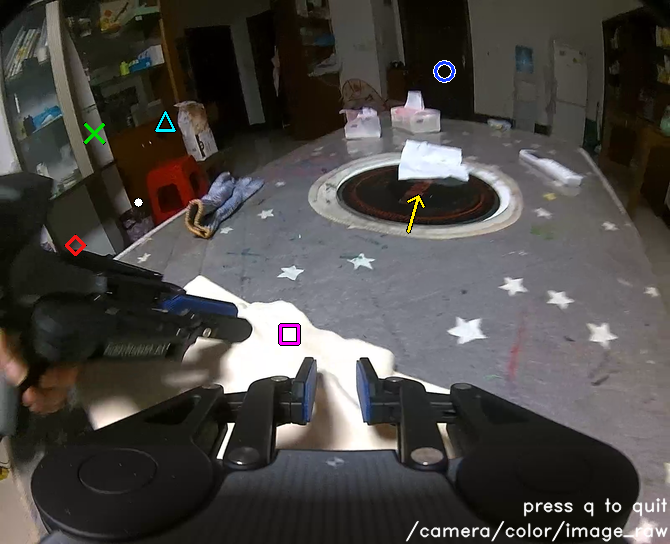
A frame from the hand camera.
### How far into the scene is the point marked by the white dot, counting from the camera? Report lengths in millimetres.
About 1698 mm

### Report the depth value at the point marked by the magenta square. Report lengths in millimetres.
About 216 mm

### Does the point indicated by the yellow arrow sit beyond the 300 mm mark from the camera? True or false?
True

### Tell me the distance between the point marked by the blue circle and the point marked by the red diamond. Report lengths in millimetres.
About 4820 mm

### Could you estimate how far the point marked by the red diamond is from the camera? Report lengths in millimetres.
About 1423 mm

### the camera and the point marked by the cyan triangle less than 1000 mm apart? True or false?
False

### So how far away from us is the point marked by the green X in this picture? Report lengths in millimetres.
About 1280 mm

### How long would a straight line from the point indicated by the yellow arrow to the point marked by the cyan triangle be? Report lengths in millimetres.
About 2216 mm

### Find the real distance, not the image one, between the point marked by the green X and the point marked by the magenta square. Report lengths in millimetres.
About 2025 mm

